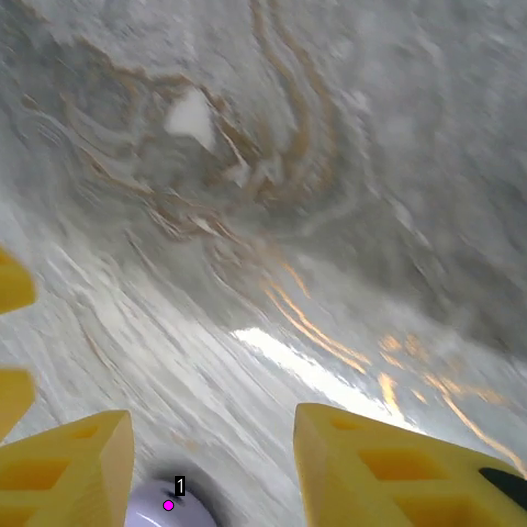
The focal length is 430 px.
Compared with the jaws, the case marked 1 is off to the left.
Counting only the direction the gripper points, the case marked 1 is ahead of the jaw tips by 44 millimeters.
